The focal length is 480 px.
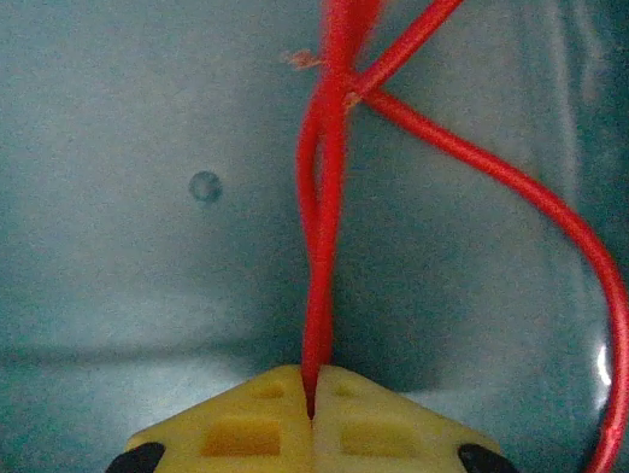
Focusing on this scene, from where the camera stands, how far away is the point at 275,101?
7.9 centimetres

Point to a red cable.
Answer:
[325, 174]

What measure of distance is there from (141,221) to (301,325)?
0.036 m

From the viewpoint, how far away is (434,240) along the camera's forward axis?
0.085m

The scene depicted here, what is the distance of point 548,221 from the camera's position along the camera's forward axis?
0.084 metres

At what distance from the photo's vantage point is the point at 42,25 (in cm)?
7.7

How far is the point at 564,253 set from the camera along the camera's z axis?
8.5cm

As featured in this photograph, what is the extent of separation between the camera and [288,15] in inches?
2.95

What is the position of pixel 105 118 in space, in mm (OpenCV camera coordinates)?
(-37, -21, 82)

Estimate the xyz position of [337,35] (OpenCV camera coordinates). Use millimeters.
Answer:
(4, -32, 75)

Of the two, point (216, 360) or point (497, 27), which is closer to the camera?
point (497, 27)

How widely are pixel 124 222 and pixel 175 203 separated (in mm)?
11

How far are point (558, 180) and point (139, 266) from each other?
0.077m

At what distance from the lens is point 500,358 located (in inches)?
3.61

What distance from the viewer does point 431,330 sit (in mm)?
91

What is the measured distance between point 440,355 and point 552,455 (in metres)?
0.033
